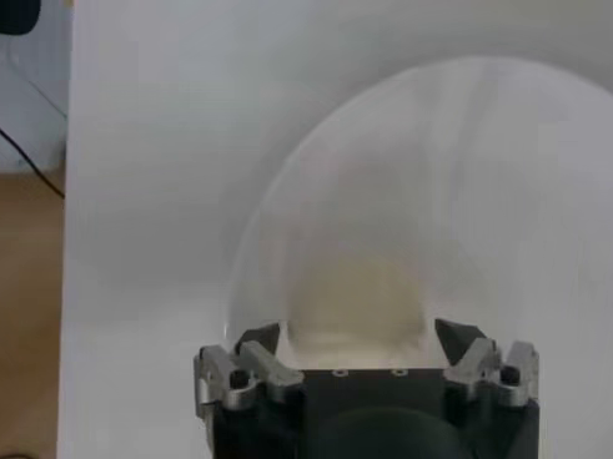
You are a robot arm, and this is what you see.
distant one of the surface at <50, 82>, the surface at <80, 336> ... the surface at <50, 82>
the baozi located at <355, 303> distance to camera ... 0.243 meters
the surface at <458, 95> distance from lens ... 0.222 meters
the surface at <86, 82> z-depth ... 0.233 meters
